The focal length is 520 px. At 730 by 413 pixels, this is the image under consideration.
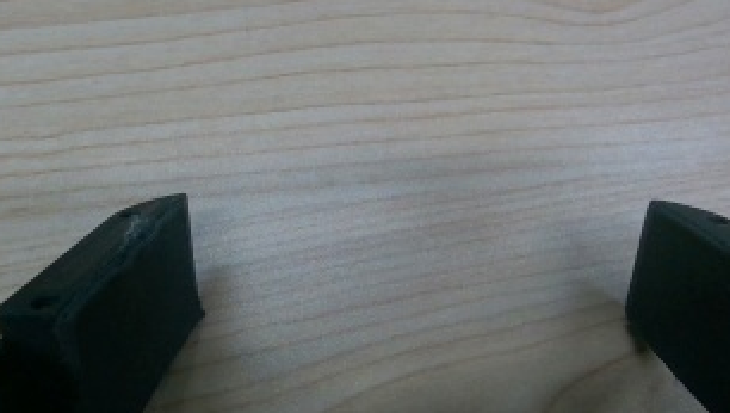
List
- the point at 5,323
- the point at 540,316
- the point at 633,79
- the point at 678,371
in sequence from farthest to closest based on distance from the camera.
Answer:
the point at 633,79
the point at 540,316
the point at 678,371
the point at 5,323

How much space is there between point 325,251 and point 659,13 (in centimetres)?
10.8

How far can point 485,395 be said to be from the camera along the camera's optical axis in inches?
3.65

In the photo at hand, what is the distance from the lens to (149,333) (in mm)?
74

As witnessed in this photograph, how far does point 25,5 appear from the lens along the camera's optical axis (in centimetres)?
13.6

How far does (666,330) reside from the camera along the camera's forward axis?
0.080m

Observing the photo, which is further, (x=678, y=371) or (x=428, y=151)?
(x=428, y=151)

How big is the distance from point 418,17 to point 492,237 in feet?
0.205

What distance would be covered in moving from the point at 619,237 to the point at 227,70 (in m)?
0.097

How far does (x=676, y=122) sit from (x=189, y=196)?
111mm

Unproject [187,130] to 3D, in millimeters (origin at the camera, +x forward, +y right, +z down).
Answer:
(119, -41, -17)

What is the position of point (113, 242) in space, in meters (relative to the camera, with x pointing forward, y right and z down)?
(0.072, -0.035, 0.005)

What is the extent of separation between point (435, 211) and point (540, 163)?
0.027m

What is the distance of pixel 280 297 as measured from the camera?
101 mm

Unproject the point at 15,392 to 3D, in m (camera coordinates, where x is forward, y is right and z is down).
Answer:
(0.060, -0.041, 0.022)

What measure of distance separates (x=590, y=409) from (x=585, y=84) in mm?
74

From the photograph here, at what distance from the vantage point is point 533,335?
0.097m

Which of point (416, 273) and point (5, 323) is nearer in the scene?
point (5, 323)

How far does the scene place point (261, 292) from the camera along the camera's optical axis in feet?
0.333

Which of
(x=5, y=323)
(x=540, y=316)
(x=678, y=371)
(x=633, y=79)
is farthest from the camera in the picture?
(x=633, y=79)

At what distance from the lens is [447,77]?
0.409 ft

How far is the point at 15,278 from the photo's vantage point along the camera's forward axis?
0.103m

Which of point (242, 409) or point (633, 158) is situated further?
point (633, 158)
